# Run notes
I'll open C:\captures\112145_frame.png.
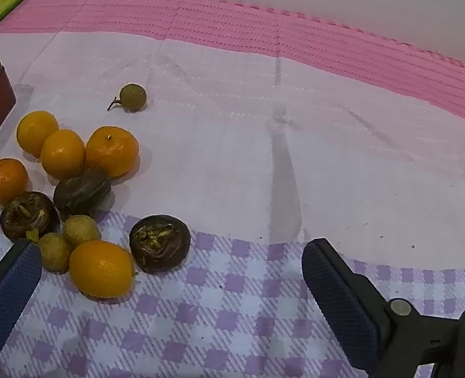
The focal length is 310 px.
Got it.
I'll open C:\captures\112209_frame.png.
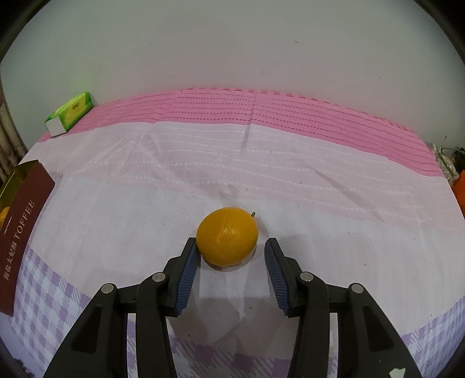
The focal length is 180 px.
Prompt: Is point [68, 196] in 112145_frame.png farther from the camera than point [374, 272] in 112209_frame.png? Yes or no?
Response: Yes

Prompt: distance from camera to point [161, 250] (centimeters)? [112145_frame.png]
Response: Approx. 18.9 centimetres

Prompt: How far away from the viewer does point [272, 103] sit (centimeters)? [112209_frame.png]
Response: Approx. 27.7 centimetres

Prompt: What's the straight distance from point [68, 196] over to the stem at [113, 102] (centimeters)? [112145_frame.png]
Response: Approx. 12.4 centimetres

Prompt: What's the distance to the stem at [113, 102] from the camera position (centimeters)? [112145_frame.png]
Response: Approx. 27.1 centimetres

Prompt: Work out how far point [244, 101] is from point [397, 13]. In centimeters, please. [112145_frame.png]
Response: Approx. 37.2 centimetres

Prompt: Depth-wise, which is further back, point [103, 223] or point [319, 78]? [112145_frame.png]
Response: Point [319, 78]

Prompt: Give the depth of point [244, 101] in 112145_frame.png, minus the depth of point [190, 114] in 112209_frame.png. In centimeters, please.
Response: 5.1 centimetres

